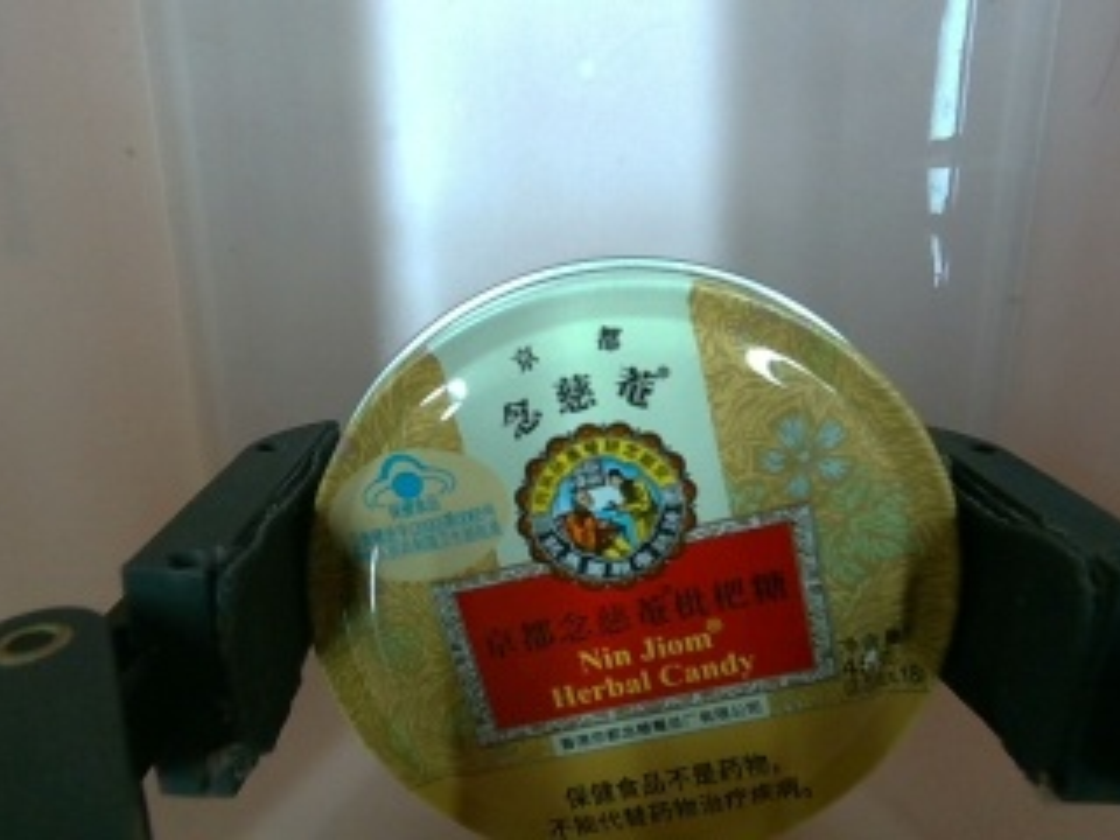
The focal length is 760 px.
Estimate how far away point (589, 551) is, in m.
0.069
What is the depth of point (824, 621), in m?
0.071
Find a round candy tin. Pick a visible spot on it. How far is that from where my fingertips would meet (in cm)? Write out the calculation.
Where the fingertips would meet: at (605, 463), depth: about 11.2 cm
Round candy tin: at (635, 582), depth: about 6.9 cm
Ahead = object depth - fingertip depth = 6.9 - 11.2 = -4.3 cm
Right of the fingertips: about -0.1 cm
Down from the fingertips: about 0.8 cm
Distance = sqrt(ahead^2 + right^2 + down^2) = sqrt((-4.3)^2 + (-0.1)^2 + 0.8^2) = 4.4 cm
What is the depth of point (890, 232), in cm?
12.5
